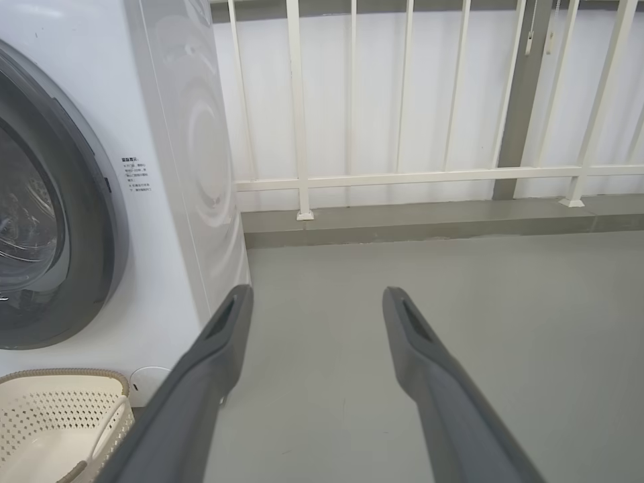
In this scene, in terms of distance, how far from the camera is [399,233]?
1257mm

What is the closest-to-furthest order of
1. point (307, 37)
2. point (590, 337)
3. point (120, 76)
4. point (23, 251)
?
point (120, 76) < point (23, 251) < point (590, 337) < point (307, 37)

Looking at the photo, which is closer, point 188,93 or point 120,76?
point 120,76

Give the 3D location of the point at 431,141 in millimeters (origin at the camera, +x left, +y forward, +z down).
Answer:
(-403, 1224, -370)

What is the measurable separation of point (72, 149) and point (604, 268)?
1319mm

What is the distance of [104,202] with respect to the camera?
0.39 meters

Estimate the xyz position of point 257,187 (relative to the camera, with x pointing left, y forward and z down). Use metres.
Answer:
(0.224, 1.138, -0.189)

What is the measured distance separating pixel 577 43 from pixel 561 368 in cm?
109.1

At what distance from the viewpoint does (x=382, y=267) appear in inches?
42.84

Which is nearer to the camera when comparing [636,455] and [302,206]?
[636,455]

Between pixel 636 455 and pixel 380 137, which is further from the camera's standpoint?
pixel 380 137

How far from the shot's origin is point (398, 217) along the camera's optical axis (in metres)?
1.28

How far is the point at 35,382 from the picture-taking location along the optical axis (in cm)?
52.9

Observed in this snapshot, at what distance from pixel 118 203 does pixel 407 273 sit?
0.84 metres

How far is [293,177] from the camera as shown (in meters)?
1.19

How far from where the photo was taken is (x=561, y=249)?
44.35 inches

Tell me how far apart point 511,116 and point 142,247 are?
1.29m

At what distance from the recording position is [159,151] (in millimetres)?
407

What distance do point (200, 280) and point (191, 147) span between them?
21.2 centimetres

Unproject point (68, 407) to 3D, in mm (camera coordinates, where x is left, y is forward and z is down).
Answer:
(449, 547, 295)

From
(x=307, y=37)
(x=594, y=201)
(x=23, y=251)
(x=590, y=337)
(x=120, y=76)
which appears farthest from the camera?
(x=594, y=201)

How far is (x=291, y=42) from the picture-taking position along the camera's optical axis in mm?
937

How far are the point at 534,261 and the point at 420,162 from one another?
1.674 ft
